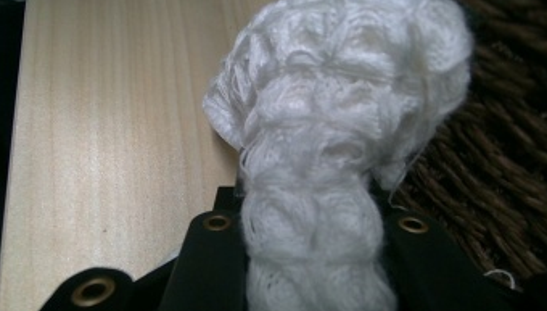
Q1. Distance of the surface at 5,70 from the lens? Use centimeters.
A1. 17.0

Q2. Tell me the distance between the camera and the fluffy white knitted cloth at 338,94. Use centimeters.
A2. 7.3

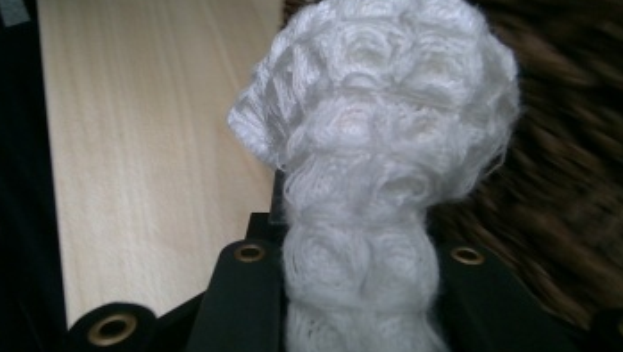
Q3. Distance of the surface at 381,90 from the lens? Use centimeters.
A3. 6.6

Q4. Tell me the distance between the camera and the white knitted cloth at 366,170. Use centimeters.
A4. 6.6

